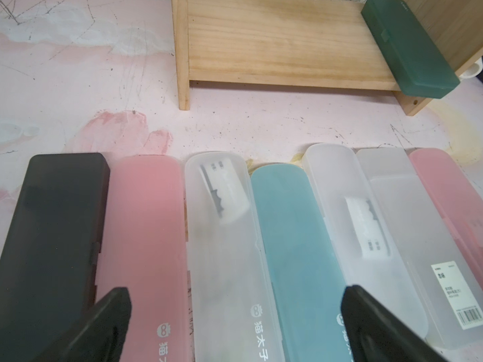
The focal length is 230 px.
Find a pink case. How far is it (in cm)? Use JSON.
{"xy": [143, 255], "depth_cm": 20.9}
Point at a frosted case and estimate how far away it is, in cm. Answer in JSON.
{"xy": [237, 332], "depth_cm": 19.3}
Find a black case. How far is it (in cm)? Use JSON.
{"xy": [42, 293], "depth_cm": 18.2}
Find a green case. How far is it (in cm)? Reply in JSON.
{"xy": [423, 72], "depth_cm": 30.4}
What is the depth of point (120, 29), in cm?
38.1
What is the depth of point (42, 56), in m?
0.326
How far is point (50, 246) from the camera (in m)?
0.197
